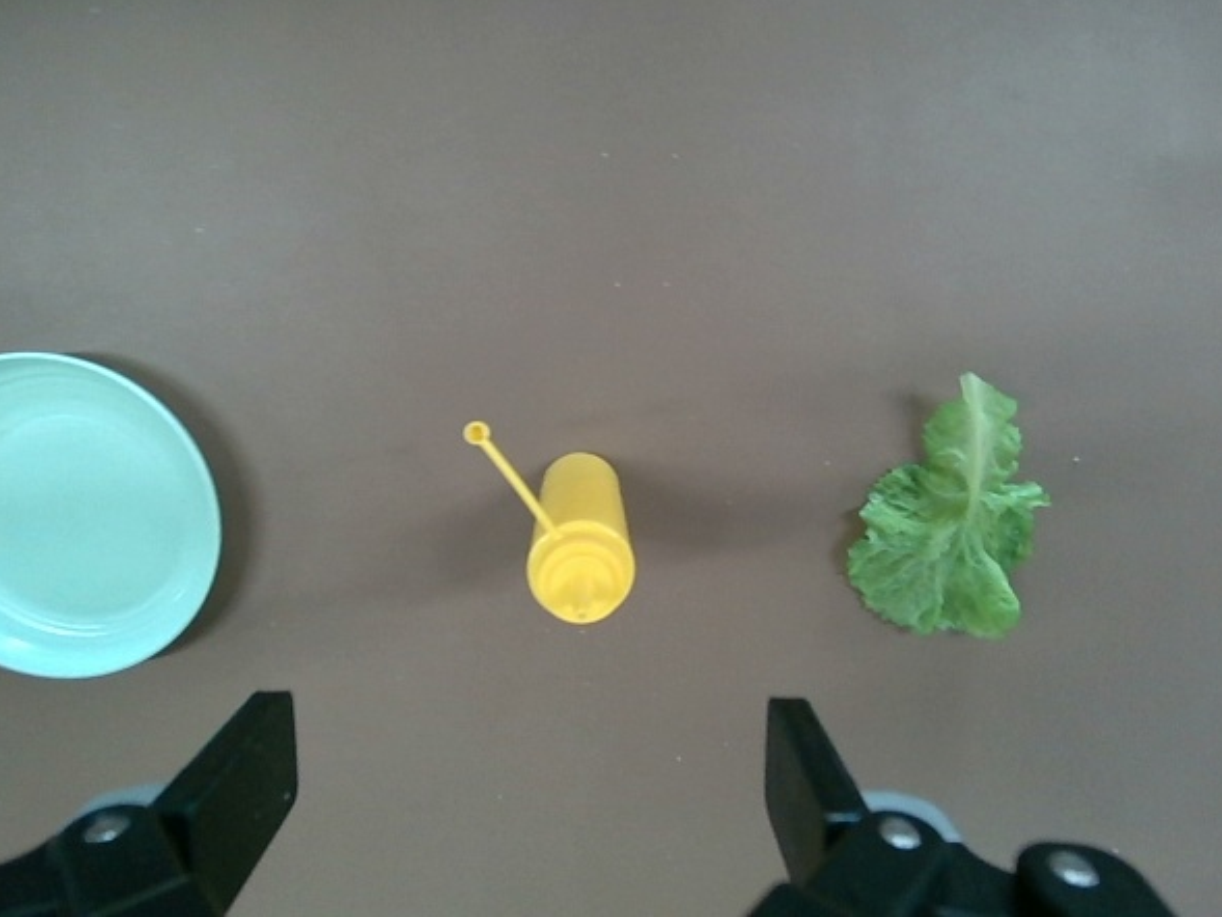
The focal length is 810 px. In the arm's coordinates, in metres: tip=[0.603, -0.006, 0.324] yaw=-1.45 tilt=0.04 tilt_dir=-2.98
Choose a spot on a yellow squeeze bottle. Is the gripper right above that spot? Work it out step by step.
Yellow squeeze bottle: pixel (579, 559)
Spot straight below the gripper: (568, 439)
Gap right in the image ≈ 0.008 m
Gap up in the image ≈ -0.026 m
Image right, in the arm's axes = (cos(yaw), sin(yaw)) = (cos(-1.45), sin(-1.45)) = (0.121, -0.993)
Image up, in the arm's axes = (-sin(yaw), cos(yaw)) = (0.993, 0.121)
Move = gap right · image right + gap up · image up = 0.008 · (0.121, -0.993) + (-0.026) · (0.993, 0.121) = (-0.025, -0.011) m
Goal = tip + move = (0.603, -0.006) + (-0.025, -0.011) = (0.578, -0.017) m
Distance to move = √((-0.025)² + (-0.011)²) = 0.027 m
Lined up (within 0.02 m)? 0.027 ≥ 0.02, so no
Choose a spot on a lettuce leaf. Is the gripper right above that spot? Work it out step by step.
Lettuce leaf: pixel (949, 521)
Spot straight below the gripper: (568, 439)
Gap right in the image ≈ 0.227 m
Gap up in the image ≈ -0.050 m
Image right, in the arm's axes = (cos(yaw), sin(yaw)) = (cos(-1.45), sin(-1.45)) = (0.121, -0.993)
Image up, in the arm's axes = (-sin(yaw), cos(yaw)) = (0.993, 0.121)
Move = gap right · image right + gap up · image up = 0.227 · (0.121, -0.993) + (-0.050) · (0.993, 0.121) = (-0.022, -0.231) m
Goal = tip + move = (0.603, -0.006) + (-0.022, -0.231) = (0.581, -0.237) m
Distance to move = √((-0.022)² + (-0.231)²) = 0.232 m
Lined up (within 0.02 m)? 0.232 ≥ 0.02, so no
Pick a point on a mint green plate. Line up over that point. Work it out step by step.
Mint green plate: pixel (73, 532)
Spot straight below the gripper: (568, 439)
Gap right in the image ≈ -0.305 m
Gap up in the image ≈ -0.054 m
Image right, in the arm's axes = (cos(yaw), sin(yaw)) = (cos(-1.45), sin(-1.45)) = (0.121, -0.993)
Image up, in the arm's axes = (-sin(yaw), cos(yaw)) = (0.993, 0.121)
Move = gap right · image right + gap up · image up = -0.305 · (0.121, -0.993) + (-0.054) · (0.993, 0.121) = (-0.091, 0.296) m
Goal = tip + move = (0.603, -0.006) + (-0.091, 0.296) = (0.512, 0.290) m
Distance to move = √((-0.091)² + 0.296²) = 0.310 m
Lined up to begin with (within 0.02 m)? 0.310 ≥ 0.02, so no
